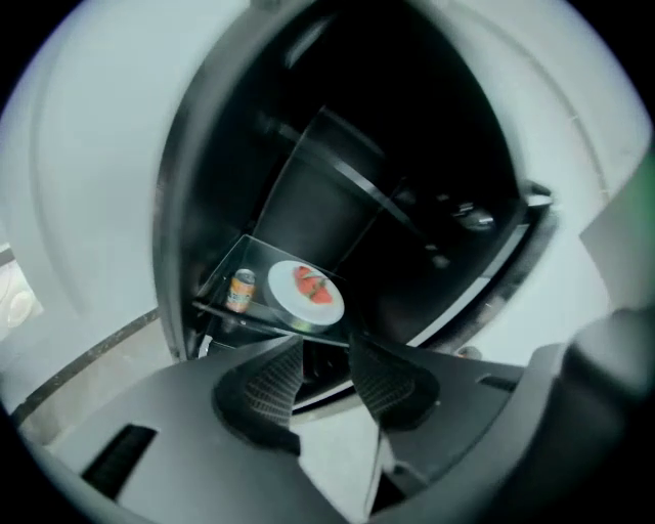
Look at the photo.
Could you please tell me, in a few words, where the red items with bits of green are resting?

On a white round object

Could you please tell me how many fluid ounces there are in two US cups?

There are 16 US fluid ounces in two US cups.

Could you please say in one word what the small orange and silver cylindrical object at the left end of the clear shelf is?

Can

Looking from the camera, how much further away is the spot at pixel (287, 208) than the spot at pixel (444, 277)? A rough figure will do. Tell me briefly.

Approximately 6 inches.

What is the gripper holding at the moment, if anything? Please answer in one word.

Nothing

